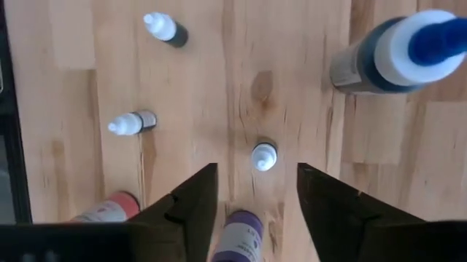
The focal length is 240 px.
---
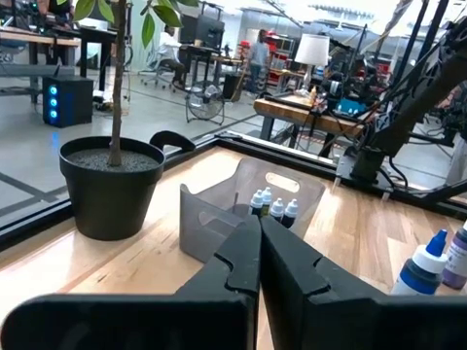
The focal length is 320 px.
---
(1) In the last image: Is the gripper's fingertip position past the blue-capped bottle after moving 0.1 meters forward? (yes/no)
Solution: No.
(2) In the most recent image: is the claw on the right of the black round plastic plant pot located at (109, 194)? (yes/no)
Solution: Yes.
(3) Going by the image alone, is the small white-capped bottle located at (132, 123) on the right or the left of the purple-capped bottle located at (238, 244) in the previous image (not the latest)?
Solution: Left.
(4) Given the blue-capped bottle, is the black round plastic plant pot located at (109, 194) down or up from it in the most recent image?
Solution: Up.
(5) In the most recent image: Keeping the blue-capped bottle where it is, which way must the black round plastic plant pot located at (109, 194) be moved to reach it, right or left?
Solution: Right.
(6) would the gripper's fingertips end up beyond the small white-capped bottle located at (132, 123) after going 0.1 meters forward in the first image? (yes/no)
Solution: Yes.
